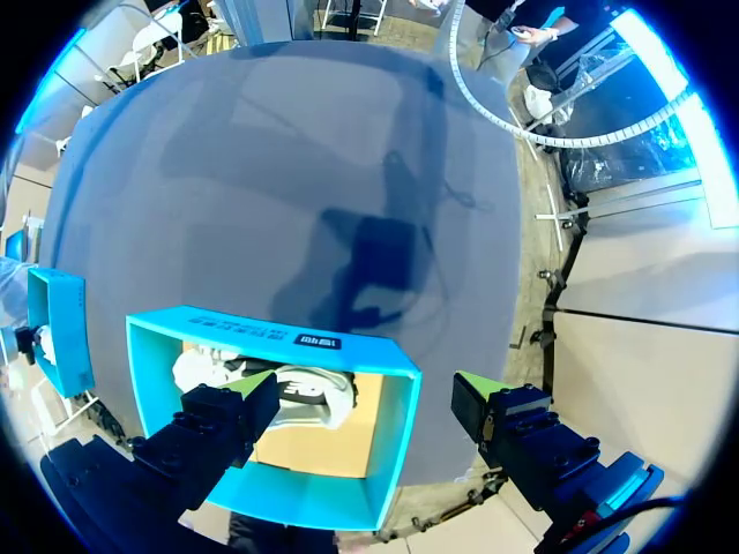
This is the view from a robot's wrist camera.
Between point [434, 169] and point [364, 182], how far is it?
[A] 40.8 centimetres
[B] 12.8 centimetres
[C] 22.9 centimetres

B

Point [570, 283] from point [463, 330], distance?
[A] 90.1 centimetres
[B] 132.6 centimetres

B

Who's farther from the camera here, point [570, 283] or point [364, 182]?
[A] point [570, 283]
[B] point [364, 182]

A

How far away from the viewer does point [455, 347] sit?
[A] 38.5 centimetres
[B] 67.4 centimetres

A

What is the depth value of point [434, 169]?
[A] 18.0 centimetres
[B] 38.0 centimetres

B

